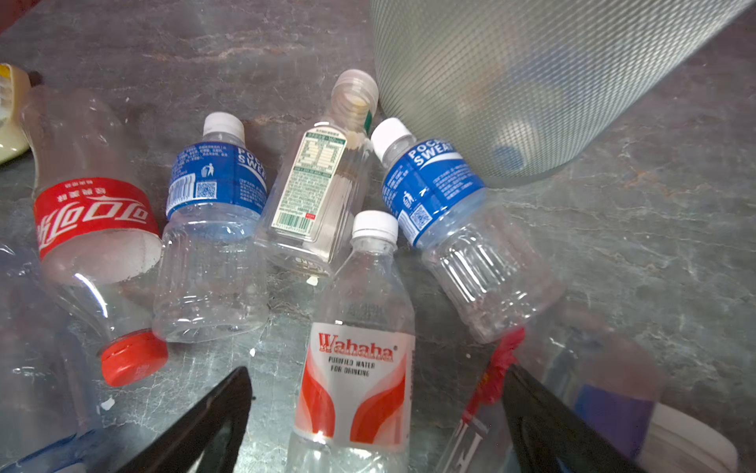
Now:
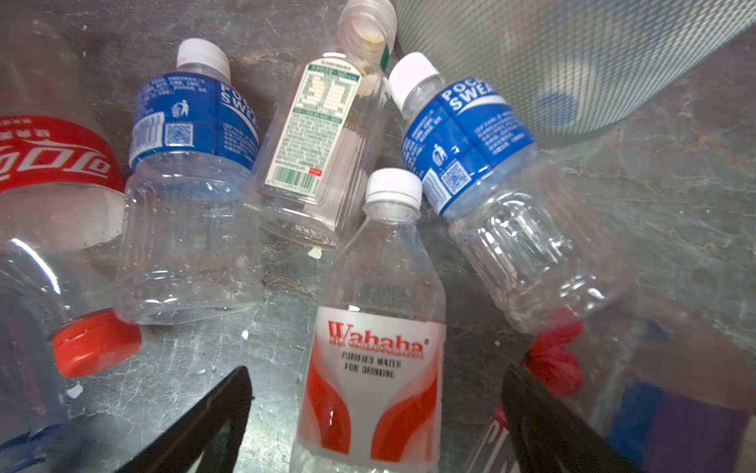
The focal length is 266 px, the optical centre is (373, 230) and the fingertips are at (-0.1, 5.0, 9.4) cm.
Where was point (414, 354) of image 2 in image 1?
[385, 357]
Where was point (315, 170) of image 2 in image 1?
[310, 214]
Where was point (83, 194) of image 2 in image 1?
[128, 236]
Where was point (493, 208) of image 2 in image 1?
[450, 241]
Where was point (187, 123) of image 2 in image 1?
[212, 181]
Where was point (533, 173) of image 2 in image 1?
[479, 213]
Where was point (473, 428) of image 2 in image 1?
[448, 432]
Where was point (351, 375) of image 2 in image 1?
[336, 374]
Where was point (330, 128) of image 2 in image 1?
[322, 182]
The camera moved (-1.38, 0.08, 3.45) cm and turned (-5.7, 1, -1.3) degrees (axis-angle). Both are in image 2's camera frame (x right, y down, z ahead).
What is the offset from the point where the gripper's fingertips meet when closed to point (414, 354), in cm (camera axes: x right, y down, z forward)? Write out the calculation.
In image 1: (385, 357)
Lens distortion: small
With the camera's turn undone = (385, 357) rotated by (5.7, -1, 1.3) degrees = (377, 326)
Parallax in x = 377 - 414 = -37 px
Pixels from centre = 377 - 373 = 4 px
Depth = (focal length * move right - pixels from centre * move ahead) / parallax = (266 * (-1.38) - 4 * 3.45) / (-37) = (-367.08 - 13.8) / (-37) = -380.88 / (-37) = 10.3 cm
Right of the camera ≈ 1.6 cm
Down from the camera ≈ 4.5 cm
From the fingertips = (right, down, depth) - fingertips = (1.6, 4.5, 10.3) - (-0.1, 5.0, 9.4) = (1.7, -0.5, 0.9) cm
Between the fingers? maybe
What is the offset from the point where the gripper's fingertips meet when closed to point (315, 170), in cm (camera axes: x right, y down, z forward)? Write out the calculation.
In image 1: (310, 214)
Lens distortion: small, but non-square pixels can throw off triangulation
Depth by eye ≈ 12.8 cm
Right of the camera ≈ -2.8 cm
Down from the camera ≈ -2.7 cm
From the fingertips = (right, down, depth) - fingertips = (-2.8, -2.7, 12.8) - (-0.1, 5.0, 9.4) = (-2.7, -7.7, 3.4) cm
Between the fingers? no
